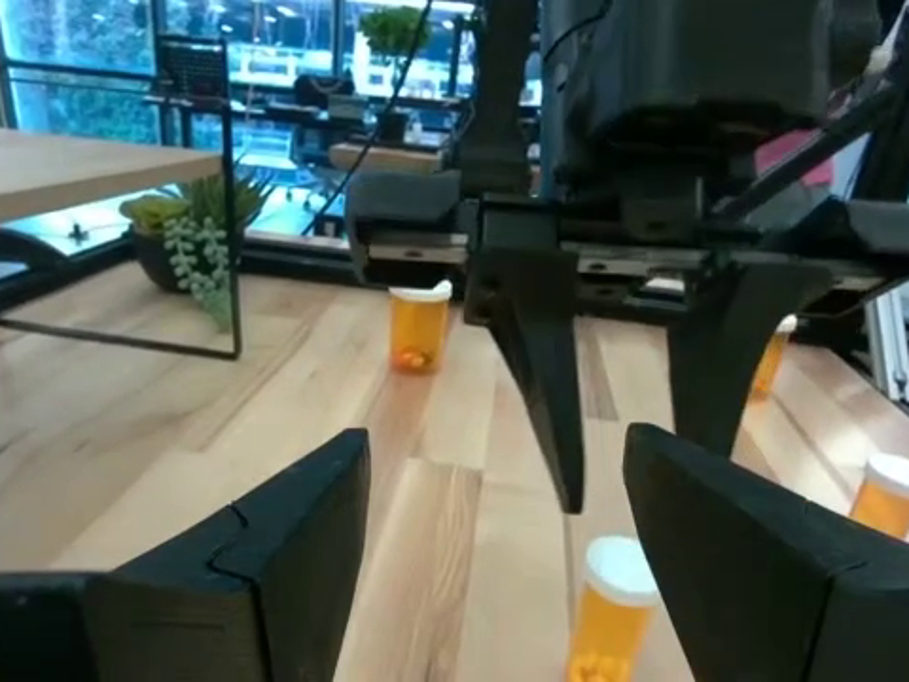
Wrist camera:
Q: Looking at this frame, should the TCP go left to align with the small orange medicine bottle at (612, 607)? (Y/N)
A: N
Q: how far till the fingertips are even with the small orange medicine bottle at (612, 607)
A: 5.9 cm from the fingertips.
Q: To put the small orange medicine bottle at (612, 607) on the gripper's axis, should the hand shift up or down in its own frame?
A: The gripper should go down.
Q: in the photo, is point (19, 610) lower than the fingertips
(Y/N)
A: Y.
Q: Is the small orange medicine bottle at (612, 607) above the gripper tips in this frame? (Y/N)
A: N.
